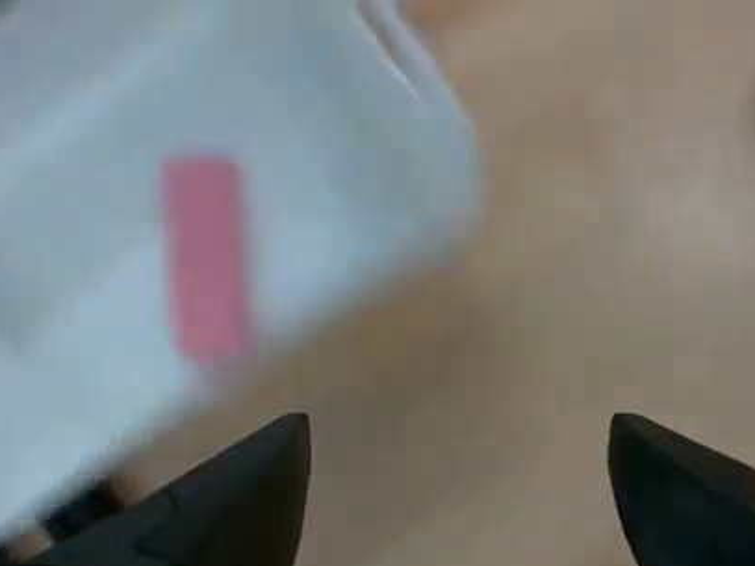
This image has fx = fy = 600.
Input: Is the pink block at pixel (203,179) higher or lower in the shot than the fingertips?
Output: higher
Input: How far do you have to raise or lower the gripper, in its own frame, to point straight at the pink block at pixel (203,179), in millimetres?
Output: up 34
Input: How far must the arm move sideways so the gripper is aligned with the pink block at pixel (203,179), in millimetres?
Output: left 93
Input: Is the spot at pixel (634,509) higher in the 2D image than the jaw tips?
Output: no
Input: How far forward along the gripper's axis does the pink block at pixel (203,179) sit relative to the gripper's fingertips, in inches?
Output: 5.8
